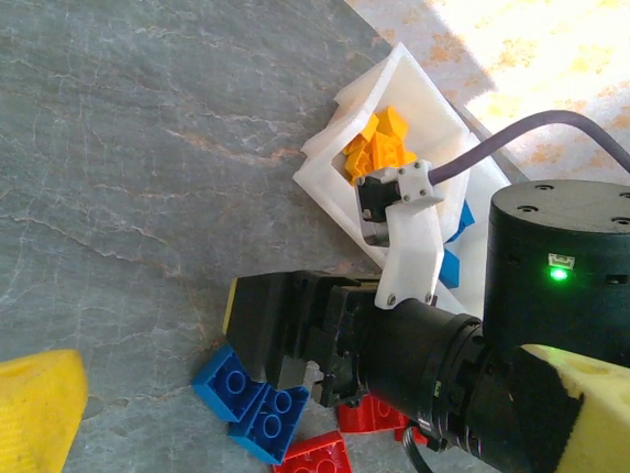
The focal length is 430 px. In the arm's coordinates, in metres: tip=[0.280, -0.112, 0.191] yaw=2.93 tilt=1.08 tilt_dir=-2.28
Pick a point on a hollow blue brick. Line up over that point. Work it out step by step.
Hollow blue brick: at (450, 275)
Going straight down, the gripper lands at: (65, 393)
Gap right in the picture ≈ 0.315 m
Gap up in the picture ≈ 0.110 m
Picture right, in the arm's axes = (cos(yaw), sin(yaw)) = (cos(2.93), sin(2.93)) = (-0.978, 0.210)
Picture up, in the arm's axes = (-sin(yaw), cos(yaw)) = (-0.210, -0.978)
Move = gap right × picture right + gap up × picture up = 0.315 × (-0.978, 0.210) + 0.110 × (-0.210, -0.978) = (-0.331, -0.041) m
Target = tip + move = (0.280, -0.112) + (-0.331, -0.041) = (-0.051, -0.153) m
Length of the move = √((-0.331)² + (-0.041)²) = 0.334 m
Lined up to begin with (within 0.02 m)? 0.334 ≥ 0.02, so no
